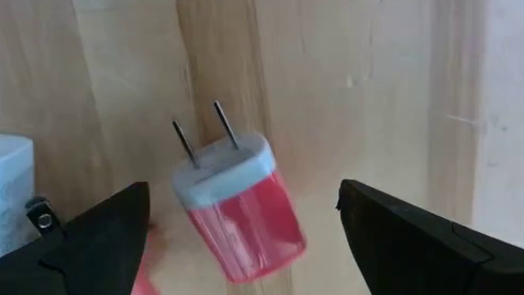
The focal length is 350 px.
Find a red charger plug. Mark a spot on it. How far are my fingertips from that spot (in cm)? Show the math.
Where the fingertips would meet: pixel (254, 202), depth ≈ 10.9 cm
Red charger plug: pixel (228, 186), depth ≈ 9.1 cm
Ahead = object depth - fingertip depth = 9.1 - 10.9 = -1.8 cm
Right of the fingertips ≈ -0.8 cm
Down from the fingertips ≈ -0.7 cm
Total distance = √(ahead² + right² + down²) = √((-1.8)² + (-0.8)² + (-0.7)²) = 2.1 cm
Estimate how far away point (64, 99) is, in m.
0.114
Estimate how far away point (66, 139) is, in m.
0.117
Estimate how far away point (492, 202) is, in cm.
13.7
